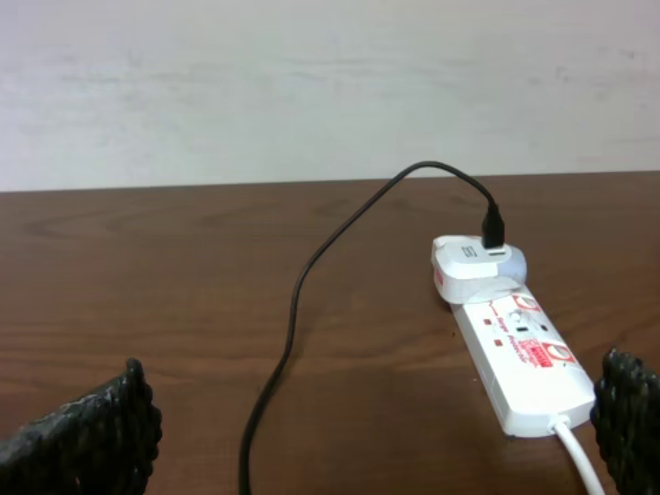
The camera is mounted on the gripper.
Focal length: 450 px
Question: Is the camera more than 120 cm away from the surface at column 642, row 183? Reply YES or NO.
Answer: NO

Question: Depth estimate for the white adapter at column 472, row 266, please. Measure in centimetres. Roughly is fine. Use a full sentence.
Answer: The depth of the white adapter at column 472, row 266 is 34 cm.

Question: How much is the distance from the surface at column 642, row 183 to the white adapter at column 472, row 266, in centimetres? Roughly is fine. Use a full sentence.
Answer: The actual distance between the surface at column 642, row 183 and the white adapter at column 472, row 266 is close to 43 cm.

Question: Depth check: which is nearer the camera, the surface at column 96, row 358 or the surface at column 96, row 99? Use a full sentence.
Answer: Of the surface at column 96, row 358 and the surface at column 96, row 99, nearest the camera position is the surface at column 96, row 358.

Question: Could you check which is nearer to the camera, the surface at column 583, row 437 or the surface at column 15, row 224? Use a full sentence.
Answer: From the camera's viewpoint, the closer of the surface at column 583, row 437 and the surface at column 15, row 224 is the surface at column 583, row 437.

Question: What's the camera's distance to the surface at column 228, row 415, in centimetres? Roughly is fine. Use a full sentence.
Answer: The z-distance from the camera to the surface at column 228, row 415 is 30 cm.

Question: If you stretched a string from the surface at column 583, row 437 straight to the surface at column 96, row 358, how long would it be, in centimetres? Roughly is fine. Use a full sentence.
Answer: Going straight from the surface at column 583, row 437 to the surface at column 96, row 358 covers 35 cm.

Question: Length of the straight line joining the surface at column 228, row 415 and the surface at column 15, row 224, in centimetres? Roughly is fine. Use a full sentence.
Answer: Between the surface at column 228, row 415 and the surface at column 15, row 224, the distance is 41 cm.

